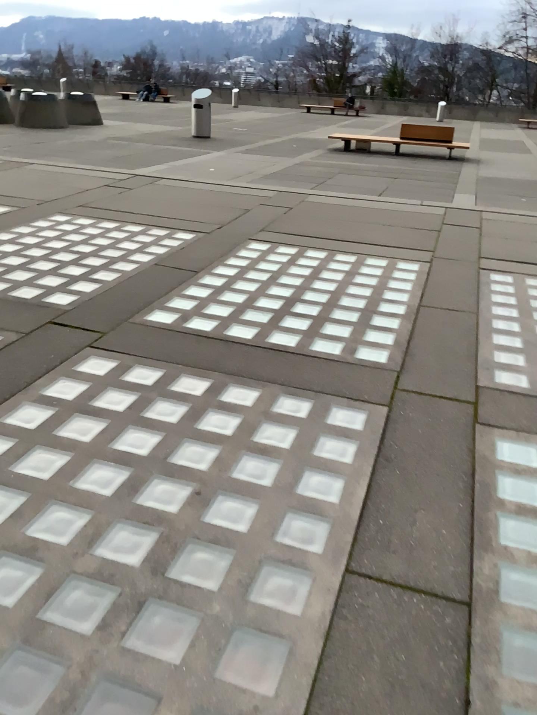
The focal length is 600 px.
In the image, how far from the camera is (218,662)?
1.61 m

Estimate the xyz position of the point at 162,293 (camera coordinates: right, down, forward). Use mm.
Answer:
(-736, -395, 4172)

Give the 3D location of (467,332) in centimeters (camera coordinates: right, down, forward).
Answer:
(128, -11, 381)

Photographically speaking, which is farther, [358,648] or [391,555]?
[391,555]

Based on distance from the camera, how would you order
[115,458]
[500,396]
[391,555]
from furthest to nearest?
1. [500,396]
2. [115,458]
3. [391,555]

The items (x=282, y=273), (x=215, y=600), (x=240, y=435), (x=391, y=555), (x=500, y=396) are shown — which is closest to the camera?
(x=215, y=600)

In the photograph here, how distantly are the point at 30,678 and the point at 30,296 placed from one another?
2.96 metres

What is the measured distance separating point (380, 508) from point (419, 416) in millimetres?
757

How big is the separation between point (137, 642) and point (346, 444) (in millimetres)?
1249

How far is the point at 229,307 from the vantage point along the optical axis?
3.99 metres

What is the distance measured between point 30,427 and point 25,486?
42 centimetres

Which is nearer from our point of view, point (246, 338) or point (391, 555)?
point (391, 555)

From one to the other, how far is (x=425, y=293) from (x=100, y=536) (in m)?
3.12

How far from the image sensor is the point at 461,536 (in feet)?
6.90

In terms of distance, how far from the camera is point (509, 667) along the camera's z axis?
164cm

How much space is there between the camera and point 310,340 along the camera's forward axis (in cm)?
358

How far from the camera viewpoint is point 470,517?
2205 mm

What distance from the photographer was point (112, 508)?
7.07 feet

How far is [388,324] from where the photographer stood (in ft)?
12.7

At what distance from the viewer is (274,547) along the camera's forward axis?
2012 mm

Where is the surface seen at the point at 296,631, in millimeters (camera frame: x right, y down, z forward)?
(83, 808, 1710)

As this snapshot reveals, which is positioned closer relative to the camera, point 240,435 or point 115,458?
point 115,458

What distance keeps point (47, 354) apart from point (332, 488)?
1.80 m
